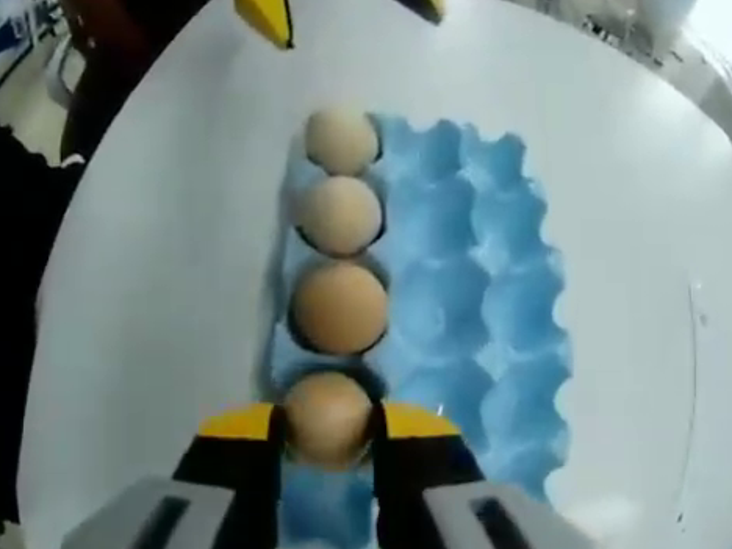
How far into the scene is the spot at pixel (434, 11), counting from the camera? Round it. Write numbers in words.
Answer: Eleven centimetres.
Is the separation between the white tabletop seen at (152, 227) and the camera under 9.5 centimetres? (yes/no)
Answer: No.
Which of the blue egg tray seen at (474, 290) and the spot at pixel (147, 210) is at the greater distance from the camera?
Answer: The spot at pixel (147, 210).
How far apart, point to point, are the blue egg tray seen at (474, 290) and the white tabletop seen at (152, 227)? Round it. Write numbers in words.
Answer: Nineteen centimetres.
Order the spot at pixel (440, 468) and the spot at pixel (505, 193) by distance to the camera: which is closest?
Answer: The spot at pixel (440, 468).
Is it more than 30 centimetres from the camera to the spot at pixel (545, 277)? (yes/no)
Answer: No.
